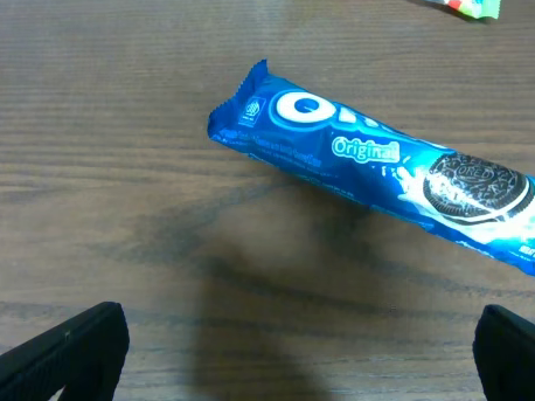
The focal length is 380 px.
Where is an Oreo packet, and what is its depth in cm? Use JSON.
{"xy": [493, 208], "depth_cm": 16.6}
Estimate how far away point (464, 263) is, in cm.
19.8
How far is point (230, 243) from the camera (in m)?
0.204
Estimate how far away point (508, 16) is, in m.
0.259
